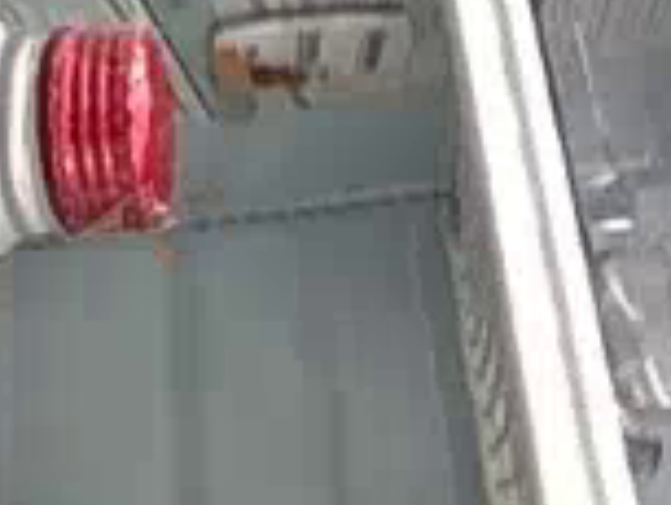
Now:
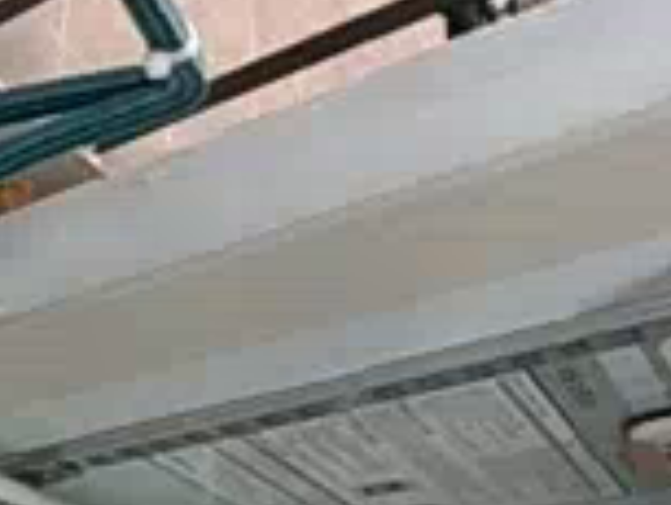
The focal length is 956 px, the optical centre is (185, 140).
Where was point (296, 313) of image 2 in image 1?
out of view
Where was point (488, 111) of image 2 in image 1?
out of view
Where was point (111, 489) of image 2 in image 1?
out of view
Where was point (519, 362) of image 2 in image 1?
out of view
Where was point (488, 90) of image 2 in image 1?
out of view
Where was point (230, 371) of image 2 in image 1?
out of view
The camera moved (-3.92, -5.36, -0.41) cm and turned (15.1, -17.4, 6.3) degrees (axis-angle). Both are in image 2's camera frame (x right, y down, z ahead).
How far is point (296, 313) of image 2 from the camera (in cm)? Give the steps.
Same point in image 1: out of view, so can't triangulate
Depth by eye ~ 26.4 cm
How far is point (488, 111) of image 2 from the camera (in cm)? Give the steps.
Same point in image 1: out of view, so can't triangulate
Depth by eye ~ 21.9 cm
